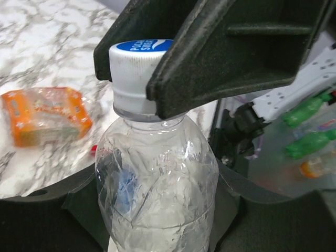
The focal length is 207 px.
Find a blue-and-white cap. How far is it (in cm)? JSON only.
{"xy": [137, 63], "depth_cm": 6.5}
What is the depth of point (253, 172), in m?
0.608
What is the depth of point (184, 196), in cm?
8.4
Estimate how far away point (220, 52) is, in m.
0.074
